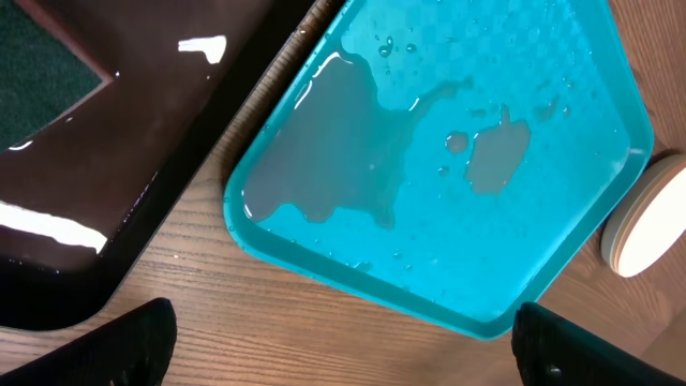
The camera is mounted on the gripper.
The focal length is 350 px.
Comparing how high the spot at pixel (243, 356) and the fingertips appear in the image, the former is lower.
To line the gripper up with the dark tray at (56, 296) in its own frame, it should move 6.1 in left and 2.3 in down.
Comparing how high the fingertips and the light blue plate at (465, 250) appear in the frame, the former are lower.
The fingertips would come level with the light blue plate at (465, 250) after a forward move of 8.6 in.
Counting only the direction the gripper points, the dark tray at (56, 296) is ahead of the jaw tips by 2.8 in.
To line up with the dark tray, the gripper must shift left.
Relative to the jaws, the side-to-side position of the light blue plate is 4.8 in right.
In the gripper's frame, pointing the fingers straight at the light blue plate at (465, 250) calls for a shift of 4.8 in right and 5.2 in down.
